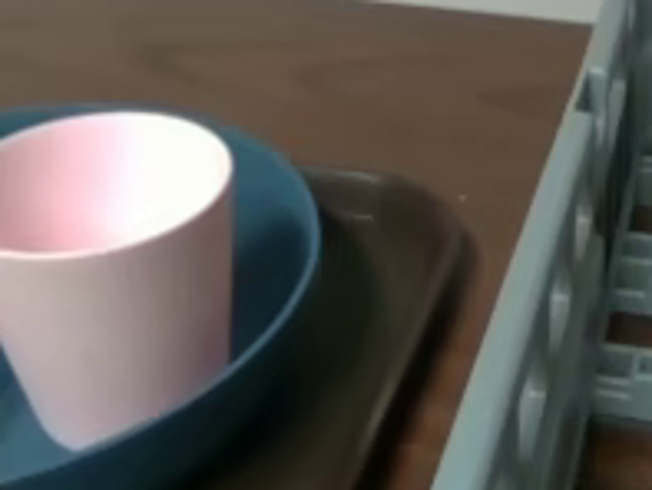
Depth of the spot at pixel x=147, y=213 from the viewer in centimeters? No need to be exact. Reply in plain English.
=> Its depth is about 34 centimetres.
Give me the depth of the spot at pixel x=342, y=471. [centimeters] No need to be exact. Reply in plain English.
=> Roughly 33 centimetres.
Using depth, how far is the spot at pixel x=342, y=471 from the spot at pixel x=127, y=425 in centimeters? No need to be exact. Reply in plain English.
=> Around 6 centimetres.
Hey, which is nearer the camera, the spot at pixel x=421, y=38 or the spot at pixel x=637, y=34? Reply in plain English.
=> The spot at pixel x=637, y=34 is the nearer one.
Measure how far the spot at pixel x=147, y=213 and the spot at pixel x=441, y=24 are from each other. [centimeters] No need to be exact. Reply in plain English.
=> Roughly 32 centimetres.
